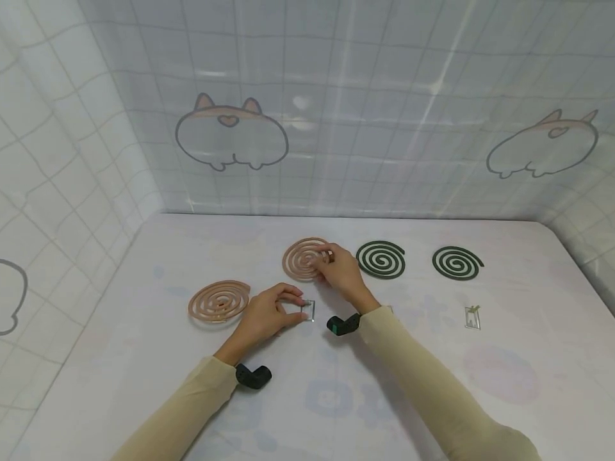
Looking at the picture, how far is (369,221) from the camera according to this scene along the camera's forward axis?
747 mm

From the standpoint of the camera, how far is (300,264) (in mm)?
645

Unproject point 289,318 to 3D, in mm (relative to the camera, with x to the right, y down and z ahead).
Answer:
(-32, 174, 533)

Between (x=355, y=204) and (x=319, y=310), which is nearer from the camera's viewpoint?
(x=319, y=310)

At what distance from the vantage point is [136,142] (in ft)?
1.92

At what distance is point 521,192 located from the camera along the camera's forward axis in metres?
0.68

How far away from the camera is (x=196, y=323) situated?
0.55 metres

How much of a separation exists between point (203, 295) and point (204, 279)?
0.177 feet

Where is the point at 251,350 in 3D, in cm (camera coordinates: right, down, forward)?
(-9.5, 22.4, 50.4)

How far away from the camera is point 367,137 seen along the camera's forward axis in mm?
561

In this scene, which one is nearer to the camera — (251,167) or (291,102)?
(291,102)

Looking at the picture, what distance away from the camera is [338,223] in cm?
73.8

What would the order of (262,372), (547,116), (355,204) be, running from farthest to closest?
(355,204) > (547,116) > (262,372)

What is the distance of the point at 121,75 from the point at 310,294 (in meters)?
0.53

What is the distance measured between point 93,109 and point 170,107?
0.369ft

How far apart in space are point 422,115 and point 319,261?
351mm

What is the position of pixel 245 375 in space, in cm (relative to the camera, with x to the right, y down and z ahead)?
(-9.4, 24.7, 46.0)

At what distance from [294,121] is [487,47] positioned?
0.32 metres

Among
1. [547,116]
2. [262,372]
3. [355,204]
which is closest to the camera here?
[262,372]

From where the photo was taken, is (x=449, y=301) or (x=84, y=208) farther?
(x=449, y=301)

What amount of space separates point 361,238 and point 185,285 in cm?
39.6

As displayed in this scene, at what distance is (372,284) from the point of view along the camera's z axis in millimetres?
615

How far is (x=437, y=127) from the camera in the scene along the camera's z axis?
0.54 m
